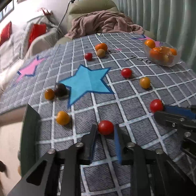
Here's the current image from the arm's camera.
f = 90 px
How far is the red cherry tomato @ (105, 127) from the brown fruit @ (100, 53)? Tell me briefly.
Just about 0.210 m.
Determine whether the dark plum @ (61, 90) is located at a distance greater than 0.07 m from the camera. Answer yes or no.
Yes
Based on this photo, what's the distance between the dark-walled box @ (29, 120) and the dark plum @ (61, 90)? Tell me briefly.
Straight line: 0.084 m.
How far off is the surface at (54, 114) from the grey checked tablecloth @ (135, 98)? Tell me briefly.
0.145 m or so.
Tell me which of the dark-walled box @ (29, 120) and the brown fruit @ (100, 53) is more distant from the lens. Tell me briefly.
The brown fruit.
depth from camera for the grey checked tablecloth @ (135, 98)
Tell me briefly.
Roughly 0.153 m.
